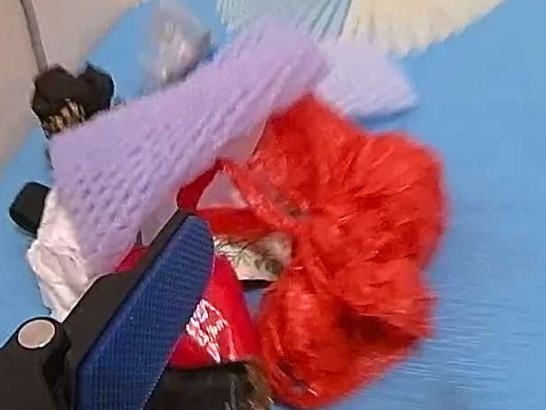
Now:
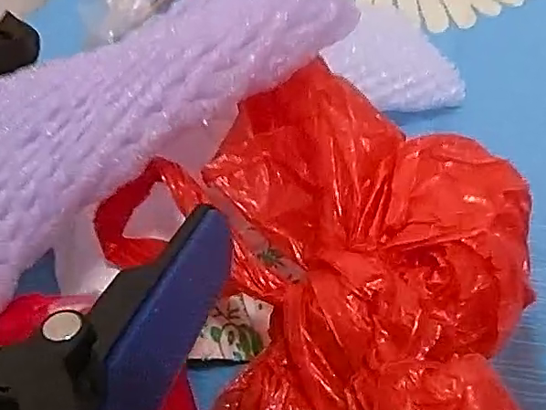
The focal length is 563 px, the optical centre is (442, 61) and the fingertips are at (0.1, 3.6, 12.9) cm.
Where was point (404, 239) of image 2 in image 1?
[362, 194]
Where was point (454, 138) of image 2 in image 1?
[394, 134]
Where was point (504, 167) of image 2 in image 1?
[423, 152]
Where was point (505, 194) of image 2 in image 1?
[423, 168]
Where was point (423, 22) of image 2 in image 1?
[391, 46]
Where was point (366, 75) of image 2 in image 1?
[348, 92]
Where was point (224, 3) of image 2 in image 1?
[251, 58]
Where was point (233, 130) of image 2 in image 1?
[263, 136]
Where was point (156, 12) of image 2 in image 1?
[200, 57]
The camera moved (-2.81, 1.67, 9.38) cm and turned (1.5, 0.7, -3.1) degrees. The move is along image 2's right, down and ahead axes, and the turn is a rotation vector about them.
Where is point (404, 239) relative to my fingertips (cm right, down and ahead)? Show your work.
Match in image 1: (362, 194)
Lens distortion: small
Corrected for the turn = (362, 194) rotated by (-1.5, -0.7, 3.1) degrees = (347, 205)
Shift in x = 347 - 404 = -57 px
Pixels from centre = 347 - 442 = -95 px
Depth = (focal length * move right - pixels from centre * move ahead) / shift = (563 * (-2.81) - (-95) * 9.38) / (-57) = (-1582.03 - (-891.1)) / (-57) = -690.93 / (-57) = 12.1 cm
Right of the camera ≈ -0.8 cm
Down from the camera ≈ 4.0 cm
From the fingertips = (right, down, depth) - fingertips = (-0.8, 4.0, 12.1) - (0.1, 3.6, 12.9) = (-0.9, 0.4, -0.8) cm
Between the fingers? yes
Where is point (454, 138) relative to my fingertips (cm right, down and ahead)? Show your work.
Match in image 1: (394, 134)
Lens distortion: small
Corrected for the turn = (394, 134) rotated by (-1.5, -0.7, 3.1) degrees = (383, 146)
Shift in x = 383 - 454 = -71 px
Pixels from centre = 383 - 442 = -59 px
Depth = (focal length * move right - pixels from centre * move ahead) / shift = (563 * (-2.81) - (-59) * 9.38) / (-71) = (-1582.03 - (-553.42)) / (-71) = -1028.61 / (-71) = 14.5 cm
Right of the camera = (x - centre x) * depth / focal length = (454 - 442) * 14.5 / 563 = 0.3 cm
Down from the camera = (y - centre y) * depth / focal length = (138 - 61) * 14.5 / 563 = 2.0 cm
From the fingertips = (right, down, depth) - fingertips = (0.3, 2.0, 14.5) - (0.1, 3.6, 12.9) = (0.2, -1.6, 1.6) cm
Between the fingers? no
